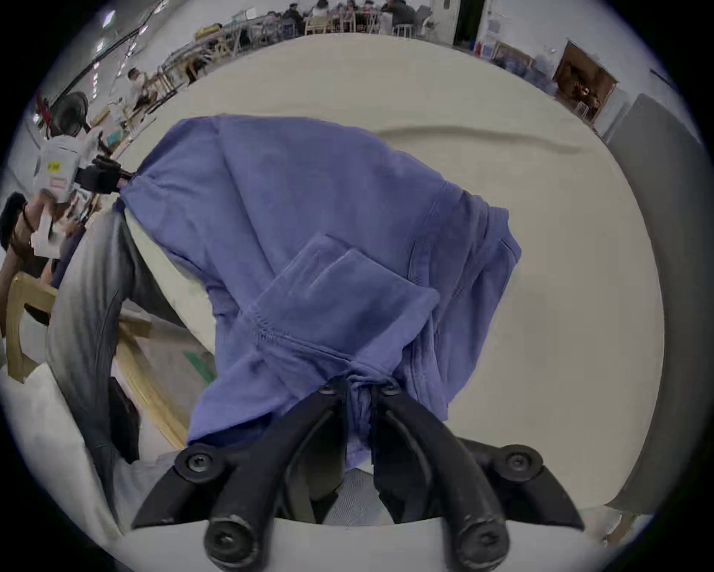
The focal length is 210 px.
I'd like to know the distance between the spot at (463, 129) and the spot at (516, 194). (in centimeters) ~11.5 cm
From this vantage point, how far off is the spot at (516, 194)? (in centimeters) ~18.5 cm
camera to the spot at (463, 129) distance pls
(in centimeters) ~20.8 cm
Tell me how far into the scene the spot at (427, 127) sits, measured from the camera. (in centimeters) ~20.6 cm
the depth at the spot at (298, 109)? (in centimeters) ~22.9 cm
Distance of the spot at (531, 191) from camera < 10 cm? no
